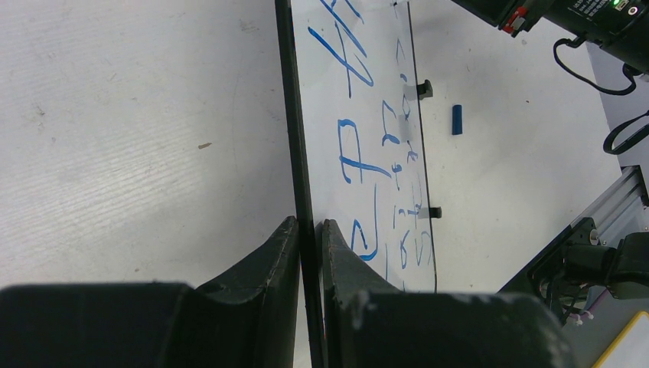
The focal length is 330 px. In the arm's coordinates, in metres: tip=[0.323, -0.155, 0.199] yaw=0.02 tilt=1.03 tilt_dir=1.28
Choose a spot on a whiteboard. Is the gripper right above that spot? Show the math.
Whiteboard: at (357, 77)
Where the gripper would land: (229, 217)
Error right in the image ≈ 0.047 m
Error up in the image ≈ 0.090 m
Image right, in the arm's axes = (cos(yaw), sin(yaw)) = (cos(0.02), sin(0.02)) = (1.000, 0.020)
Image up, in the arm's axes = (-sin(yaw), cos(yaw)) = (-0.020, 1.000)
Move = error right · image right + error up · image up = 0.047 · (1.000, 0.020) + 0.090 · (-0.020, 1.000) = (0.045, 0.091) m
New position = tip + move = (0.323, -0.155) + (0.045, 0.091) = (0.368, -0.064) m
Length of the move = √(0.045² + 0.091²) = 0.102 m
Lined up (within 0.02 m)? 0.102 ≥ 0.02, so no
